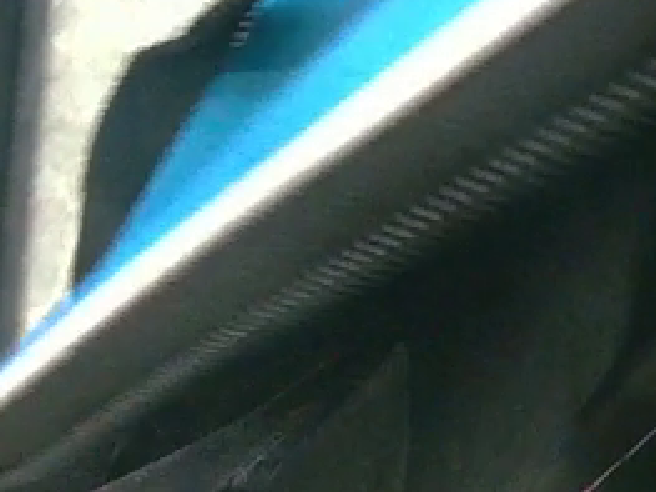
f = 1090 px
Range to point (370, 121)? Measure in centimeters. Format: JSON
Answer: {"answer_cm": 9.3}
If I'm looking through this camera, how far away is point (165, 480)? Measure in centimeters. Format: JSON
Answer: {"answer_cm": 10.1}
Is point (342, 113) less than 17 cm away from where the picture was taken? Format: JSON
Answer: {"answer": true}
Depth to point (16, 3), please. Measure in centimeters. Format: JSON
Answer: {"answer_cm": 48.3}
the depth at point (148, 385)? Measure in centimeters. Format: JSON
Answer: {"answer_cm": 13.0}
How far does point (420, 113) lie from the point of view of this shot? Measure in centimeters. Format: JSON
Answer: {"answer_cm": 9.1}
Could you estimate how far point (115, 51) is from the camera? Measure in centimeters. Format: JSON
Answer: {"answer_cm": 43.8}
